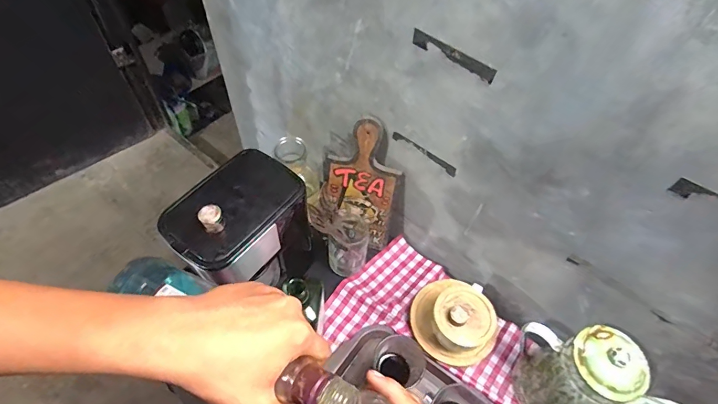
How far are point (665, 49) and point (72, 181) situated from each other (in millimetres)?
2190

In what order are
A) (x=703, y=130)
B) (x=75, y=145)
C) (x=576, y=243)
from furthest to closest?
(x=75, y=145), (x=576, y=243), (x=703, y=130)

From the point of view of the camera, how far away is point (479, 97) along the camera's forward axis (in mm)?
505

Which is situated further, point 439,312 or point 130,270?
point 439,312

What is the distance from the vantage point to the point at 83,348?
24.0cm

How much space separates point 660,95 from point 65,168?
2.22 m

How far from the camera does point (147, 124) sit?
2018 millimetres

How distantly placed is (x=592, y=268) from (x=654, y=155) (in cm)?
20.6

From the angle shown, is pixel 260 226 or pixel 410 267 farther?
pixel 410 267

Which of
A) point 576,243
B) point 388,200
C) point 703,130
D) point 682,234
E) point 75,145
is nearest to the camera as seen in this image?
point 703,130

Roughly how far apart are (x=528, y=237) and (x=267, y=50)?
0.59 m

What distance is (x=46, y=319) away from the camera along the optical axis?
249mm

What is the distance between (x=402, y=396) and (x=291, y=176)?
0.40 metres

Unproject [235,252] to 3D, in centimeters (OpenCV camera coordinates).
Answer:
(-16.9, 6.9, 53.2)

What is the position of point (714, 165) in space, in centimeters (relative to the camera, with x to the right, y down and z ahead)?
(34.4, -3.6, 37.5)

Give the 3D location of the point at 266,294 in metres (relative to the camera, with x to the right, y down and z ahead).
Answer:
(-0.070, 0.070, 0.296)

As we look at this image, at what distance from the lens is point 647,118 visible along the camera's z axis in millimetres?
385

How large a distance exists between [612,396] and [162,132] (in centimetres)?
217.3

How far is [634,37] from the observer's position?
0.35m

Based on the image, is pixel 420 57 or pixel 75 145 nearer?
pixel 420 57

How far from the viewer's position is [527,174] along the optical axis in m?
0.53

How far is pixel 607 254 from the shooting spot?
524 mm

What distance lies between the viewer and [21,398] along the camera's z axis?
4.429 feet
